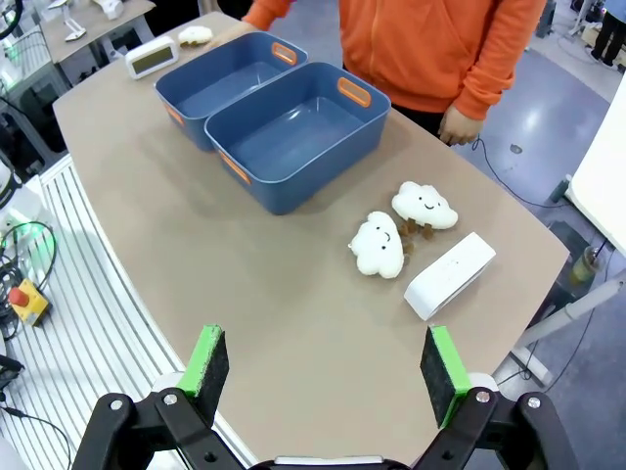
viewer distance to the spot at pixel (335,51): 224.4 centimetres.
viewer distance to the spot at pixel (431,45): 59.0 centimetres.
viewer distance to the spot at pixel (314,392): 44.0 centimetres.
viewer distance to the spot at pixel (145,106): 72.8 centimetres.
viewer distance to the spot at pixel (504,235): 54.5 centimetres.
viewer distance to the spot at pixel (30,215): 73.1 centimetres.
